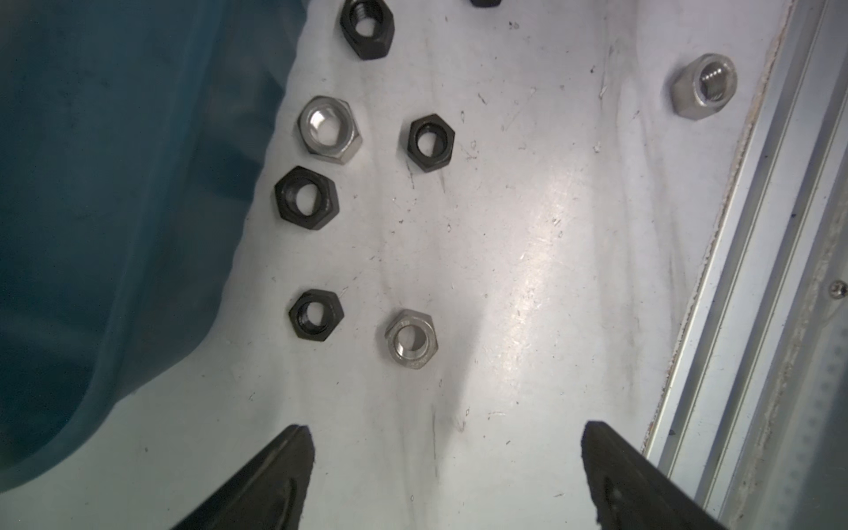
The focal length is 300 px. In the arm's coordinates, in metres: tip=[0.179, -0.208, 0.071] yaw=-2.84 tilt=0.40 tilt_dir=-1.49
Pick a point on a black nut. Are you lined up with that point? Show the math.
Black nut: pixel (298, 177)
Spot straight below the gripper: (424, 366)
Error right in the image ≈ -0.055 m
Error up in the image ≈ 0.083 m
Image right, in the arm's axes = (cos(yaw), sin(yaw)) = (cos(-2.84), sin(-2.84)) = (-0.955, -0.297)
Image up, in the arm's axes = (-sin(yaw), cos(yaw)) = (0.297, -0.955)
Move = error right × image right + error up × image up = -0.055 × (-0.955, -0.297) + 0.083 × (0.297, -0.955) = (0.077, -0.063) m
Target = tip + move = (0.179, -0.208) + (0.077, -0.063) = (0.256, -0.271) m
Distance to move = √(0.077² + (-0.063)²) = 0.099 m
Lined up (within 0.02 m)? 0.099 ≥ 0.02, so no
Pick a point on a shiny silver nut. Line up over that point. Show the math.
Shiny silver nut: pixel (410, 334)
Spot straight below the gripper: (424, 366)
Error right in the image ≈ -0.006 m
Error up in the image ≈ 0.013 m
Image right, in the arm's axes = (cos(yaw), sin(yaw)) = (cos(-2.84), sin(-2.84)) = (-0.955, -0.297)
Image up, in the arm's axes = (-sin(yaw), cos(yaw)) = (0.297, -0.955)
Move = error right × image right + error up × image up = -0.006 × (-0.955, -0.297) + 0.013 × (0.297, -0.955) = (0.010, -0.011) m
Target = tip + move = (0.179, -0.208) + (0.010, -0.011) = (0.189, -0.219) m
Distance to move = √(0.010² + (-0.011)²) = 0.015 m
Already lined up (within 0.02 m)? 0.015 < 0.02, so yes
